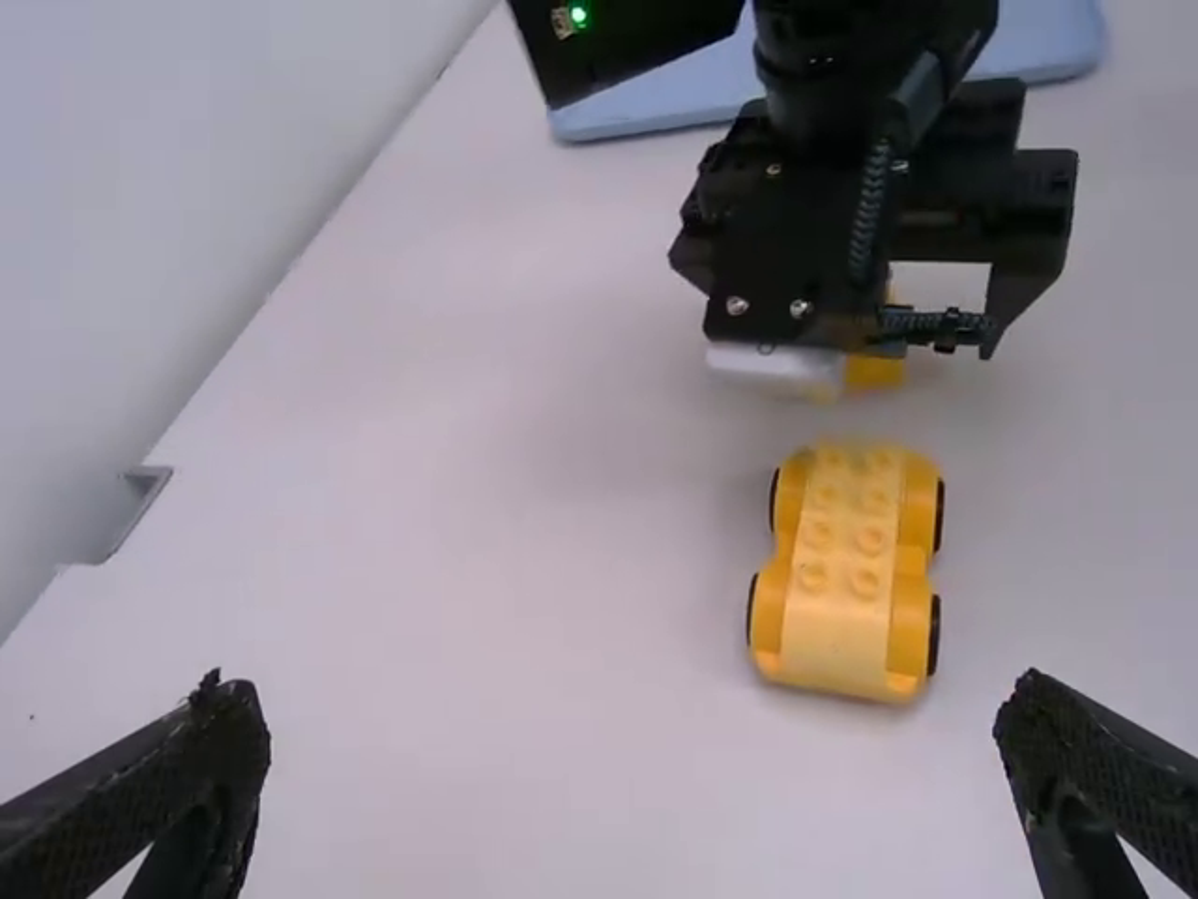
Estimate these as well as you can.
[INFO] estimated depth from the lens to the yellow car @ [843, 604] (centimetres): 22.5
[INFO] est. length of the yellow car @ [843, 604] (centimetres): 8.6
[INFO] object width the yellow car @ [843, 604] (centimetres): 5.4
